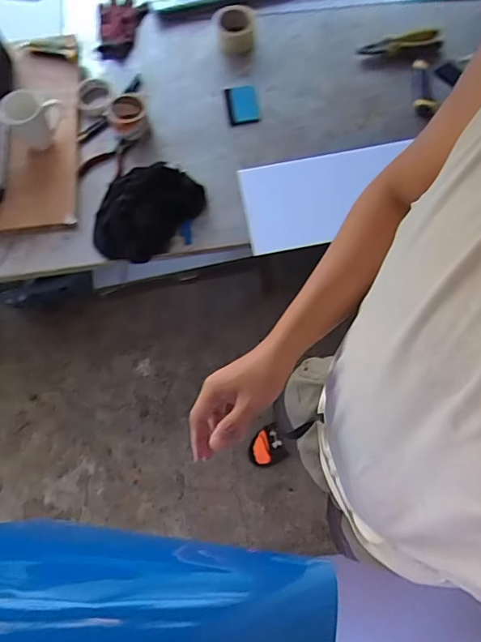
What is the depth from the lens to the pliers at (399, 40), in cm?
111.7
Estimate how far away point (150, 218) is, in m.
0.951
